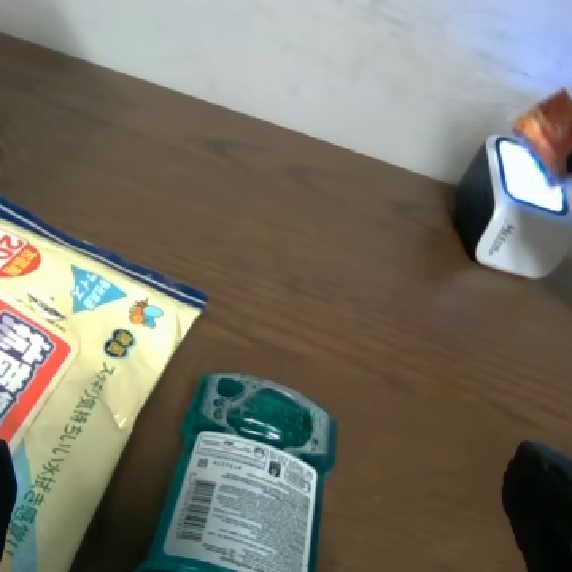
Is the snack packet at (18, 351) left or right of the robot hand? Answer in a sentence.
From the hand's current position, the snack packet at (18, 351) is to the left.
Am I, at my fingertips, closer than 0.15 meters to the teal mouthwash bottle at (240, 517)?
yes
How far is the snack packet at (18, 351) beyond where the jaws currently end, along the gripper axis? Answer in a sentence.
In the pointing direction, the distance still to close between the jaws and the snack packet at (18, 351) is 0.12 meters.
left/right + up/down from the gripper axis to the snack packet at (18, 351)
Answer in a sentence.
To line the gripper up with the snack packet at (18, 351) in its own frame, it should move 0.10 meters to the left and 0.05 meters down.
